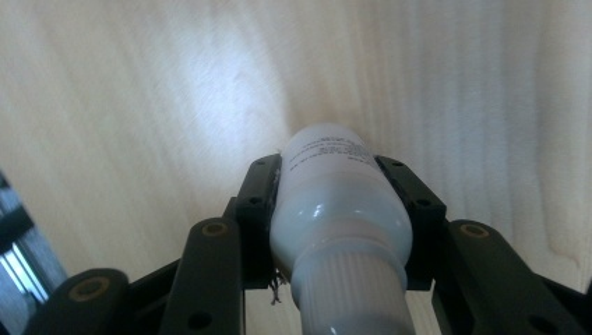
Could you estimate how far the white bottle located at [339, 210] is from the camera?
Answer: Roughly 6.8 centimetres.
Is the point at [426, 187] in front of the point at [388, 95], as seen from the camera? Reply YES or NO.
Answer: YES.
What is the depth value of the point at [517, 110]?
Answer: Roughly 12.1 centimetres.
Say the depth of the point at [31, 112].
Answer: Roughly 13.2 centimetres.
Camera-to-point at [210, 137] range?
Answer: Roughly 13.2 centimetres.
Tell me the distance between the camera and the point at [360, 24].
Answer: Roughly 11.3 centimetres.
Tell me how far into the scene the point at [35, 161] sits, measured from the camera.
Answer: Roughly 14.0 centimetres.
Length of the straight line joining the white bottle located at [339, 210] and the point at [517, 110]?
Answer: Roughly 10.1 centimetres.
